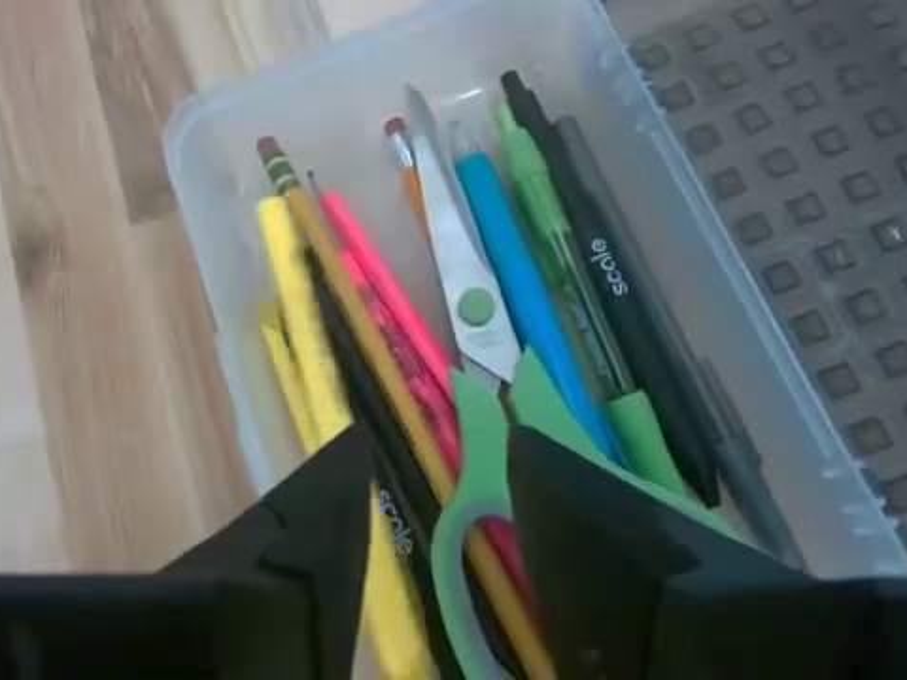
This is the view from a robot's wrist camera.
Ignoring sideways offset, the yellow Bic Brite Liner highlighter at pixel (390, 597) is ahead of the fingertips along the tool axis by 34 mm.
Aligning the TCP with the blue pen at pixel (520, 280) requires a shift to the right.
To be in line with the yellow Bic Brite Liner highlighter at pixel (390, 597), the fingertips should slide 8 mm left.
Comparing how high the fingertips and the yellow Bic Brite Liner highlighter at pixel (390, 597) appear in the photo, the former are higher.
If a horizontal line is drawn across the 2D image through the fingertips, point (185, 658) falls below it.
